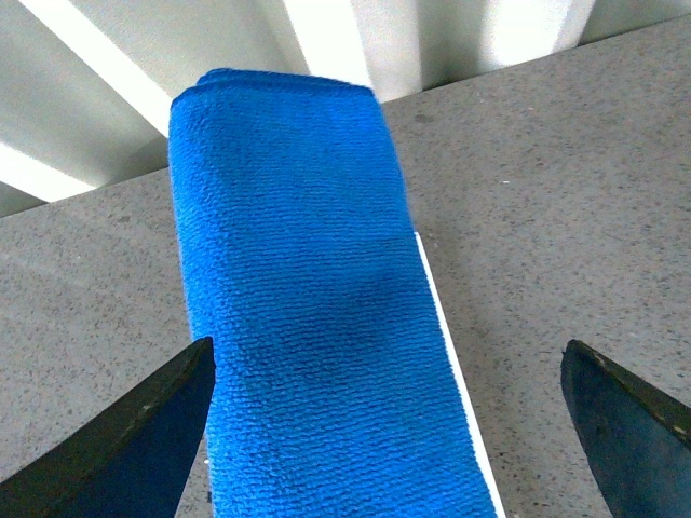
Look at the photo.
Compared to the bright blue fluffy towel at (302, 302), how much farther from the lens is the spot at (102, 235)? It may not be in the frame, in which case answer "missing". Answer: 23.1 centimetres
Is the distance from the camera to the spot at (642, 452) smaller than the distance from the camera to the spot at (385, 367)? True or false? Answer: true
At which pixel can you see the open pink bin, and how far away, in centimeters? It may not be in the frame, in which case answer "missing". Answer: missing
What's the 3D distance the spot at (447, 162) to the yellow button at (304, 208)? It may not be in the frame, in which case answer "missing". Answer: missing
